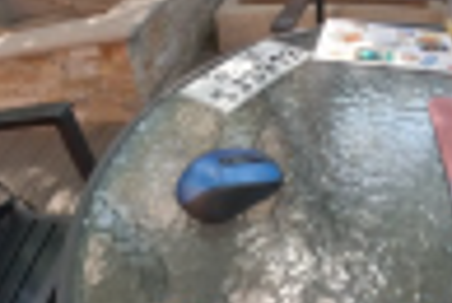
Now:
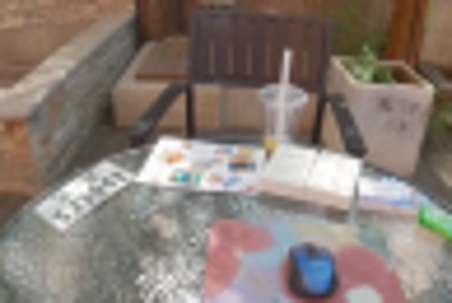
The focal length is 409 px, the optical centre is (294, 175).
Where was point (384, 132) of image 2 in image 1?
out of view
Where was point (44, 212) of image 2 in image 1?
[197, 92]
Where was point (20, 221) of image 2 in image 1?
[164, 106]
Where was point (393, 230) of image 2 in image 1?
out of view
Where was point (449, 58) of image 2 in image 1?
out of view
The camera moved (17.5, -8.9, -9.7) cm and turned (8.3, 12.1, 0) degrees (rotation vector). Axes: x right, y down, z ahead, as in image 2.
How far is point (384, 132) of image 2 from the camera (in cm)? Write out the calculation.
Match in image 1: out of view, so can't triangulate
Depth: about 194.8 cm
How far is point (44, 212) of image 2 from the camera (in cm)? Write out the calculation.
Match in image 1: (197, 92)
Lens distortion: too large to triangulate
Depth: about 55.2 cm
